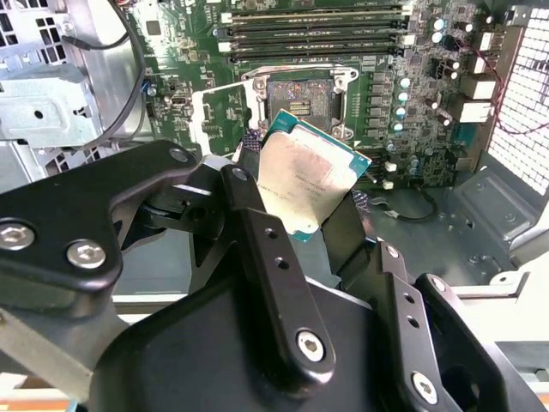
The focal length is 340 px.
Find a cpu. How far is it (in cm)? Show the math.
Location: (304, 176)
Opposite edges: (259, 155), (339, 202)
Size in pixels = √((339 - 259)² + (202 - 155)²) = 93 px
Actual size ≈ 4.1 cm
Distance = focal length × actual size / size in pixels = 340 × 4.1 / 93 = 15.0 cm
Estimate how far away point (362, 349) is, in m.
0.075
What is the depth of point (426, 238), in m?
0.295
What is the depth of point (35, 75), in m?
0.228
